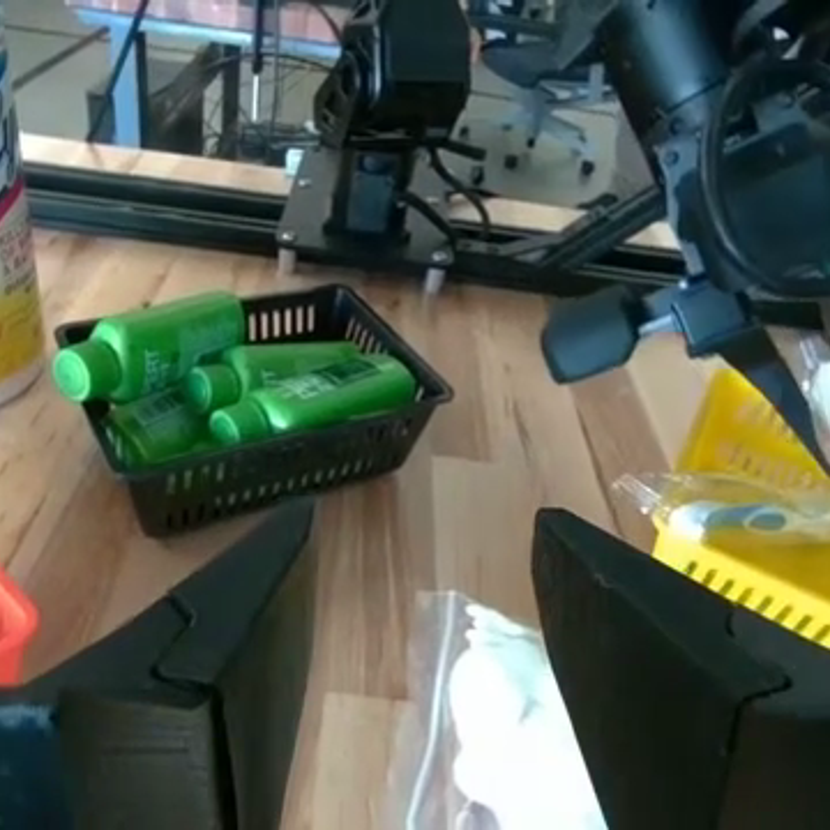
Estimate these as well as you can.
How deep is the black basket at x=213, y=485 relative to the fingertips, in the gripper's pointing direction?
roughly 18.6 centimetres
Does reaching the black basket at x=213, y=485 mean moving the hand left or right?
left
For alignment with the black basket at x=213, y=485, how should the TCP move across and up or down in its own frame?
7.2 centimetres to the left, 7.5 centimetres down
